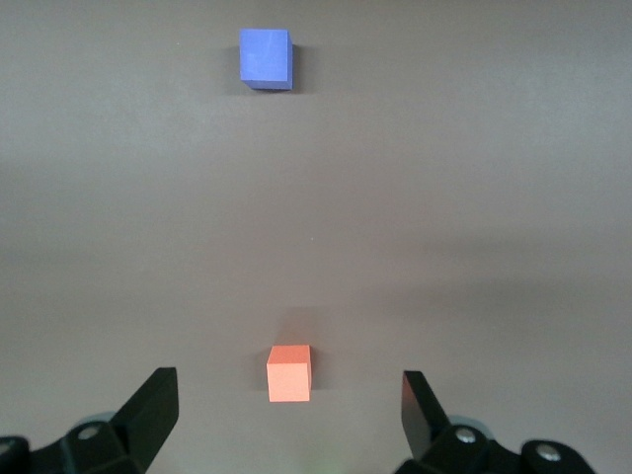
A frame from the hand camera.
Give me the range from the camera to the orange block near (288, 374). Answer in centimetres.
56.2 centimetres

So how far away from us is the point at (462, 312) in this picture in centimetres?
59.3 centimetres

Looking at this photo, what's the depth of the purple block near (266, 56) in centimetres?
46.4 centimetres

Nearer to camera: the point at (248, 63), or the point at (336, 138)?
the point at (248, 63)

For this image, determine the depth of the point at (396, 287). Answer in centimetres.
58.8 centimetres

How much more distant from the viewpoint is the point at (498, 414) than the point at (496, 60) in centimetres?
11.0 centimetres

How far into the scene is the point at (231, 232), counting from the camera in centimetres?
57.7 centimetres

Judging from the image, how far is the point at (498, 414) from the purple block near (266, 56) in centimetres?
64.9 centimetres

